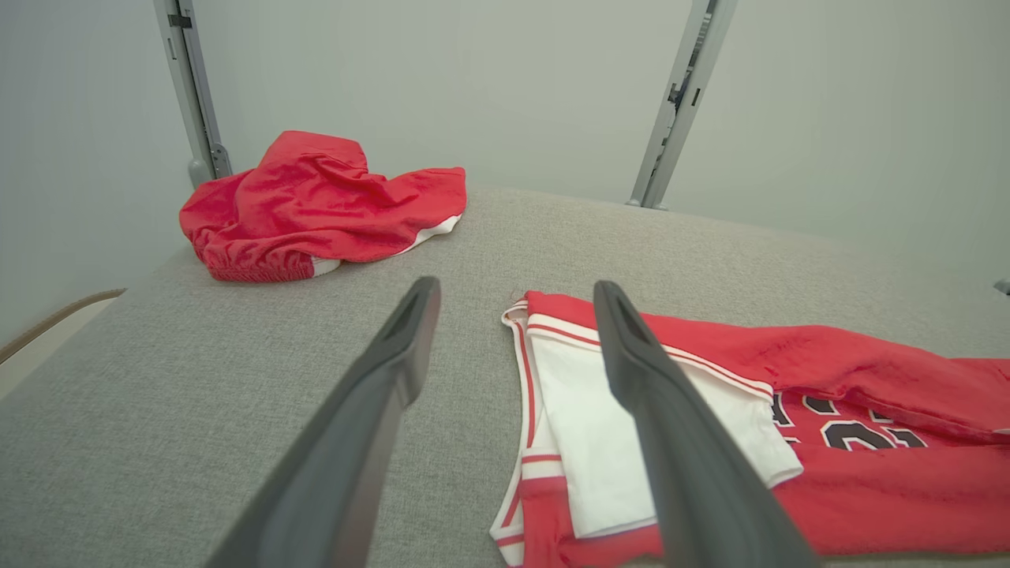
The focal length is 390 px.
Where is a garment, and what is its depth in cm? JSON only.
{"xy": [303, 214], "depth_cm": 32.4}
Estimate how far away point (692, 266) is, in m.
0.398
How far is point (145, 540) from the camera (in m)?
0.170
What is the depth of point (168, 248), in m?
0.705
